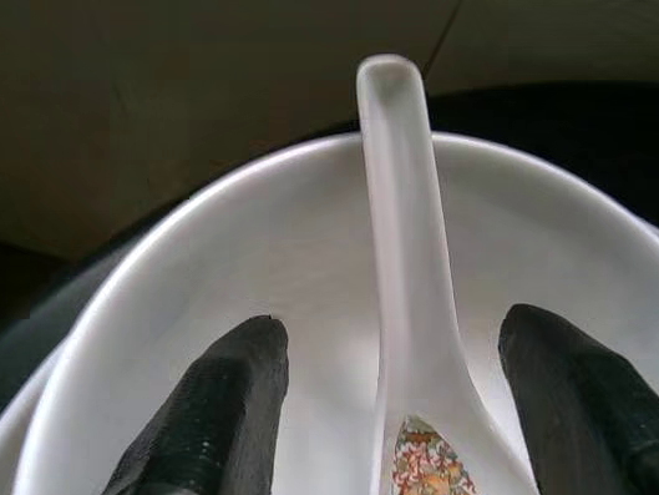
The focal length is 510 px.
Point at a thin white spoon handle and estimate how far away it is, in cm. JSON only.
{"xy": [414, 273], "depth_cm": 12.7}
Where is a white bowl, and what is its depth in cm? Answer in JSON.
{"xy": [272, 240], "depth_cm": 12.9}
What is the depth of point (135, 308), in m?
0.105
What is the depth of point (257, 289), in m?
0.134
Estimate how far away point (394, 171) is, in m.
0.125
